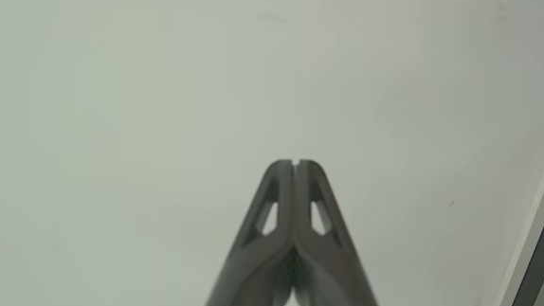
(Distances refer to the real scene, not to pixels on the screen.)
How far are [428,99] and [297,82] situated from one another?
0.17 meters

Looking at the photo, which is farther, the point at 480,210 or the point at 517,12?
the point at 480,210

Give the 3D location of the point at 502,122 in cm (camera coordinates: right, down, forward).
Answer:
(31.1, -4.1, 60.6)

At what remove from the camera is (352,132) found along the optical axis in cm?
60.9

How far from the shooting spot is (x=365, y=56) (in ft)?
1.85

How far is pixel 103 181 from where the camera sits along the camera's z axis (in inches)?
25.22

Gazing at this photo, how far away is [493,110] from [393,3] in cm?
20.3

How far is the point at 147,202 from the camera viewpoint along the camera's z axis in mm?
656

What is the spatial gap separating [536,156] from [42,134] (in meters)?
0.67

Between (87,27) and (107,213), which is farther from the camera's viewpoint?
(107,213)

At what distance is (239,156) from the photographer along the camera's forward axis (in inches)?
24.56

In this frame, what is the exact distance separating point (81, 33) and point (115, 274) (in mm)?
360

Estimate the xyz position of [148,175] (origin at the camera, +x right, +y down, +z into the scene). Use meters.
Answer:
(-0.169, 0.031, 0.637)

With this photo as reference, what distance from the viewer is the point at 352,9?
54.0 centimetres

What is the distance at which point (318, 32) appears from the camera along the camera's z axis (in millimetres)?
552

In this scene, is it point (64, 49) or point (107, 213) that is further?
point (107, 213)

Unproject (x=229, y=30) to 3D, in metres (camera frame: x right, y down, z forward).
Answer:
(-0.052, -0.146, 0.551)

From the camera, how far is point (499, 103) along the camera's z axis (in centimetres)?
59.4

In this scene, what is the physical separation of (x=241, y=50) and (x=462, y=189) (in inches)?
14.55

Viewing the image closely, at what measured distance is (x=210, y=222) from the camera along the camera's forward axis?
0.67 meters

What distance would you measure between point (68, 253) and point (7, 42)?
0.31 m
